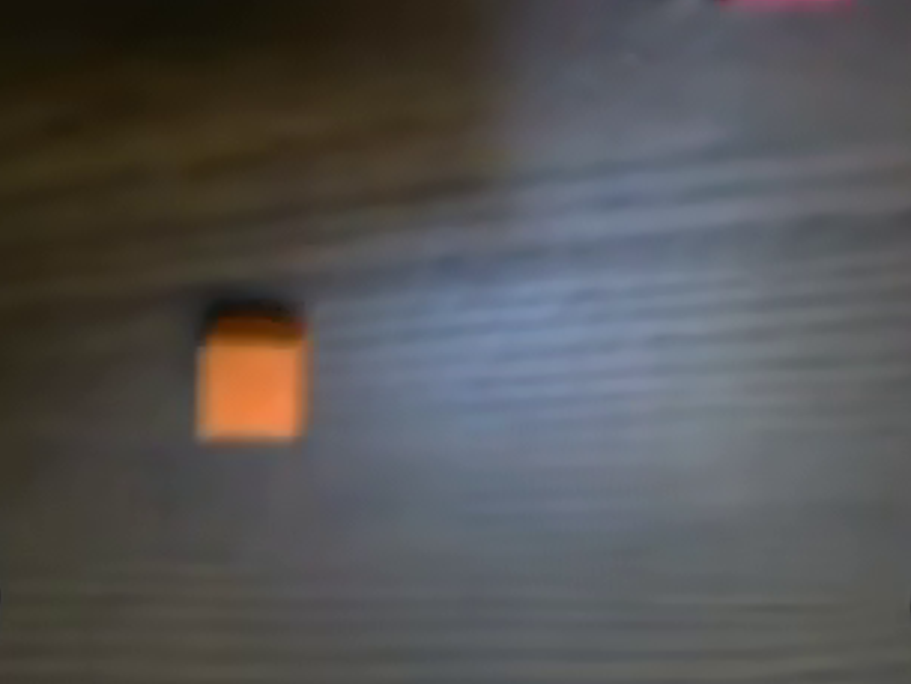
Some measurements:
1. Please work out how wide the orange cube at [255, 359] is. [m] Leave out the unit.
0.028
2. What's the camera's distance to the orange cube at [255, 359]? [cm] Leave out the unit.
26.0
